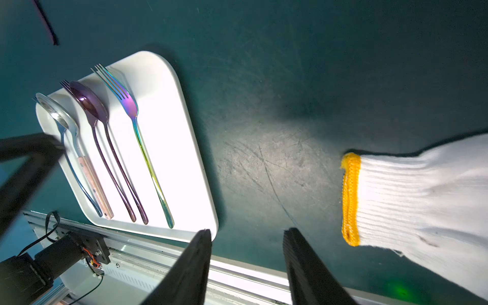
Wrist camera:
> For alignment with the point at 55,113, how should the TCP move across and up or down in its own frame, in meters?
0.284 meters to the left, 0.018 meters up
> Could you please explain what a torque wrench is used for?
It is used to tighten a nut or bolt to a set amount of turning force.
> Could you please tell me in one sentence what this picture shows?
A white tray of shiny cutlery and a white knitted item with a yellow-orange edge lie on a dark green surface, with black gripper fingers in view.
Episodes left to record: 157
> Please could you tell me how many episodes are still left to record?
157 episodes
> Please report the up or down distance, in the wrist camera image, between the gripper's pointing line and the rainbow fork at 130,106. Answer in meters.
0.038 meters up
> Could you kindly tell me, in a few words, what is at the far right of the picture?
A white knitted fabric item
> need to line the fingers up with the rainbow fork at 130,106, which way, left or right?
left
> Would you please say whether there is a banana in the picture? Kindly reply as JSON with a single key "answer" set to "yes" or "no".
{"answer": "no"}
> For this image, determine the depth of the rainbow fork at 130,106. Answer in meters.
0.207 meters
